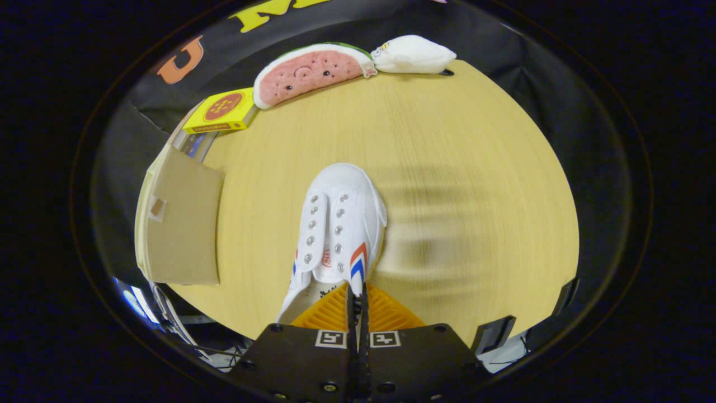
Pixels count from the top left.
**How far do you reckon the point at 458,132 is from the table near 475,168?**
7.5 cm.

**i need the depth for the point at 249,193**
25.9 cm.

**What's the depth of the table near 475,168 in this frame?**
21.2 cm.

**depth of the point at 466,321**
14.6 cm.

